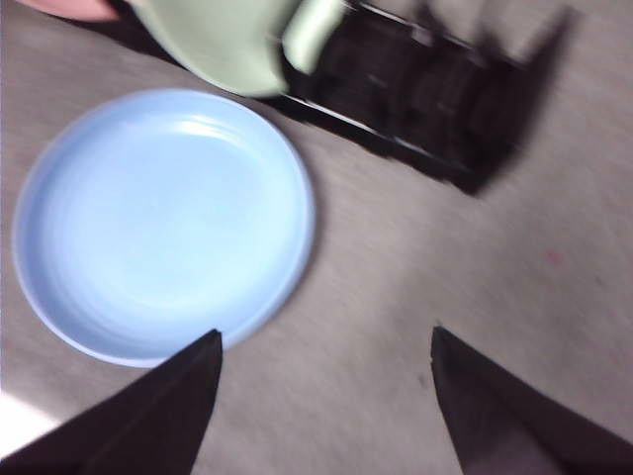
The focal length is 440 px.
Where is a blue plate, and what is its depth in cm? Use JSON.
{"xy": [159, 223], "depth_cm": 33.1}
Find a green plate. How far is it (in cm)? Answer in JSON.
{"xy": [228, 34], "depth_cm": 32.1}
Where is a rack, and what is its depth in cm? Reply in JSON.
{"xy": [425, 94], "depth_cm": 35.2}
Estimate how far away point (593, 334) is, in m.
0.313
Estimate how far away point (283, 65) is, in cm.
32.2
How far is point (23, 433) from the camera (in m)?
0.292
